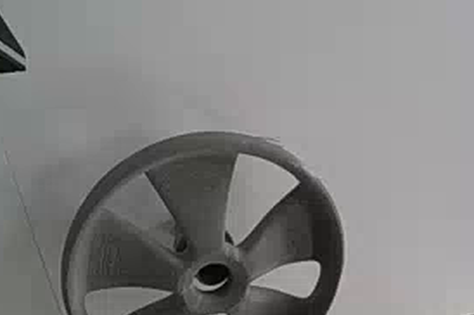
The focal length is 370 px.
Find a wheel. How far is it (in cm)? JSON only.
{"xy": [196, 198], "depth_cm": 34.4}
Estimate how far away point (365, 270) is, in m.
0.583
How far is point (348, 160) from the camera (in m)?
0.506
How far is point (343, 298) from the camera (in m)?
0.594
